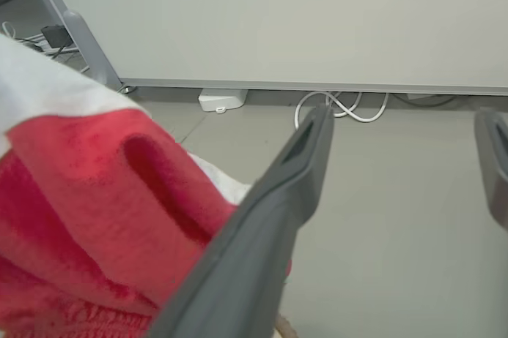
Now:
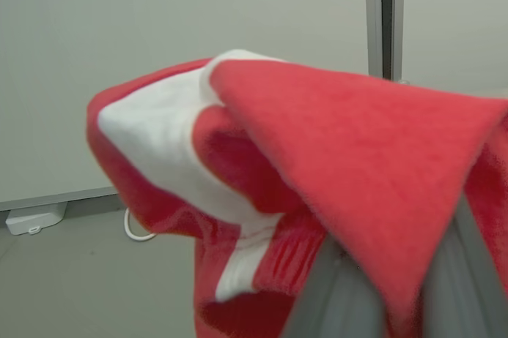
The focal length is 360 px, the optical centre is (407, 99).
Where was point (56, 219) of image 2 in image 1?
[238, 103]
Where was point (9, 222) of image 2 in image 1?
[202, 99]
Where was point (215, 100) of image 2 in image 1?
moved
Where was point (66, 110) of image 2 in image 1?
out of view
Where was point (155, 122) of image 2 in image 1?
moved
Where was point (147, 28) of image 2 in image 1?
out of view
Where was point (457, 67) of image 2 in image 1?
out of view
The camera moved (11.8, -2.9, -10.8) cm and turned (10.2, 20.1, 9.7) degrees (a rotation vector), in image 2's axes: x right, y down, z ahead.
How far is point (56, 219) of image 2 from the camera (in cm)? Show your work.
In image 1: (238, 103)
Lens distortion: too large to triangulate
Depth ≈ 71.8 cm
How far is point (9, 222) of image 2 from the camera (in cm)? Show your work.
In image 1: (202, 99)
Lens distortion: too large to triangulate
Depth ≈ 67.8 cm
